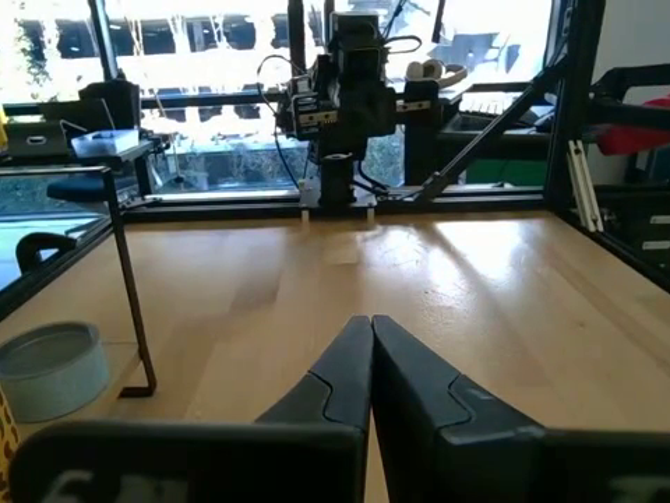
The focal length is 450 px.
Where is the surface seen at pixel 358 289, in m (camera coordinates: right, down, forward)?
(0.026, 0.044, 0.514)

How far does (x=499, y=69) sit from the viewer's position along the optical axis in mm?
3062

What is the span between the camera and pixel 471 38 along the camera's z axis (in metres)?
3.00

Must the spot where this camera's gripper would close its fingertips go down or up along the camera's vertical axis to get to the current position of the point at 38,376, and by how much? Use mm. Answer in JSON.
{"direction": "down", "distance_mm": 52}

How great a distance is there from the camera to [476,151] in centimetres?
73.0

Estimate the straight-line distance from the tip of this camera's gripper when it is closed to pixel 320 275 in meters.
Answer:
0.44

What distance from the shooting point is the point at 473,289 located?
1.660 ft

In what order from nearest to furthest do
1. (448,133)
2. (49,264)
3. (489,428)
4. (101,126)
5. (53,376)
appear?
(489,428) < (53,376) < (49,264) < (448,133) < (101,126)

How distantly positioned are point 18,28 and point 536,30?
3.22 metres

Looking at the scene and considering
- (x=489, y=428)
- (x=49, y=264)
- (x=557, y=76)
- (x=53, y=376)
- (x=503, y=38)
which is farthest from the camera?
(x=503, y=38)

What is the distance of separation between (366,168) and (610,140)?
509 mm

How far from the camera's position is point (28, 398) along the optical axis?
0.25 metres

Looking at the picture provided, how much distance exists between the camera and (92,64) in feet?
9.01

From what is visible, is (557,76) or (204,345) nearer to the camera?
(204,345)

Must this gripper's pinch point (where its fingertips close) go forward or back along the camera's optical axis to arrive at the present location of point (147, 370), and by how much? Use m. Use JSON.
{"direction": "forward", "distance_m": 0.242}

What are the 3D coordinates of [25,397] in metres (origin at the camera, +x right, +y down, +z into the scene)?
(-0.178, 0.084, 0.253)

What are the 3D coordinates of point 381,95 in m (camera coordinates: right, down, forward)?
(0.058, -0.193, 0.565)

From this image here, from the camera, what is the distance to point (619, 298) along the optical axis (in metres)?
0.48

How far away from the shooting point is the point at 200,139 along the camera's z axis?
9.723 feet

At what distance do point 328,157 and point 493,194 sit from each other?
29.7 centimetres

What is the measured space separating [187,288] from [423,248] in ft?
1.02

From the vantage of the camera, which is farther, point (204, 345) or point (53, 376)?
point (204, 345)

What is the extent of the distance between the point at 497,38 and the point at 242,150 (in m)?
1.84

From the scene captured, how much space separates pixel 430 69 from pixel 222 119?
194.4 cm

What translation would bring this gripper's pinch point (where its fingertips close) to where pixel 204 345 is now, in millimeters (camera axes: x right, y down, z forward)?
(-129, 68, 308)

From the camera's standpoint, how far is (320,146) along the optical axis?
69.8 centimetres

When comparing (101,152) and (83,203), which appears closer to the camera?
(101,152)
